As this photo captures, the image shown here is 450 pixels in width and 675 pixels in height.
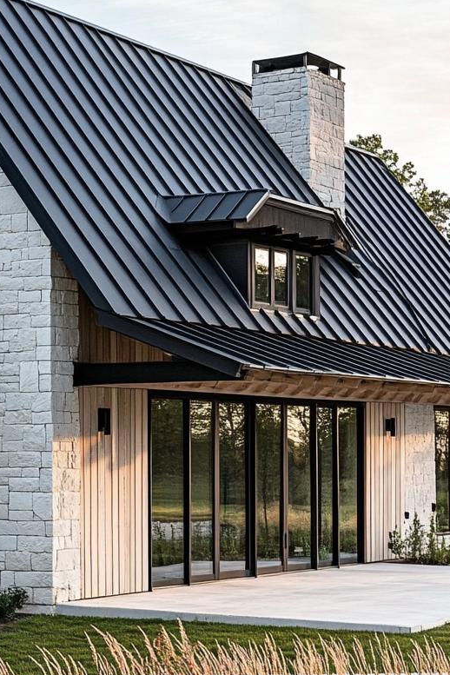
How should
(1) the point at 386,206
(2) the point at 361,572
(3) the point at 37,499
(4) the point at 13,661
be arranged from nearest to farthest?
1. (4) the point at 13,661
2. (3) the point at 37,499
3. (2) the point at 361,572
4. (1) the point at 386,206

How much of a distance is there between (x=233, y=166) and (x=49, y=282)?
615 centimetres

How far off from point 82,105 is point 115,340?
3.62m

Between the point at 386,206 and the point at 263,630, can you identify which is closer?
the point at 263,630

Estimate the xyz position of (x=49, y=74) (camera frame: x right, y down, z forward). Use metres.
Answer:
(-2.31, -3.46, 18.52)

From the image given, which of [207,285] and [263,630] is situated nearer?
[263,630]

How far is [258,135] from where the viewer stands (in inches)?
914

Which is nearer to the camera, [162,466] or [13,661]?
[13,661]

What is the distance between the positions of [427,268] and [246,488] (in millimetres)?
8140

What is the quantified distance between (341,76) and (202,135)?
15.1ft

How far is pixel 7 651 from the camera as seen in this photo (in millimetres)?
12915

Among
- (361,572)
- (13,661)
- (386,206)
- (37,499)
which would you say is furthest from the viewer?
(386,206)

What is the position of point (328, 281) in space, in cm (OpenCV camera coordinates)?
(162, -88, 2189)

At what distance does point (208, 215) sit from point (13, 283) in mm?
3209

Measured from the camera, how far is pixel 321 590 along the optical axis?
57.3 ft

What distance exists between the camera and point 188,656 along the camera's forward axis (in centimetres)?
859

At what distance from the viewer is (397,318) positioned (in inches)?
894

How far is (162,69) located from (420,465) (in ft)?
26.0

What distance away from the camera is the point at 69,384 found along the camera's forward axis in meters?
16.1

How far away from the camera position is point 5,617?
15.2m

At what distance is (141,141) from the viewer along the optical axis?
762 inches

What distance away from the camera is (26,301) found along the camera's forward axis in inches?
630

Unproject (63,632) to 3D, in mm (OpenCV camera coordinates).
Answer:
(-1629, 2986, 14148)
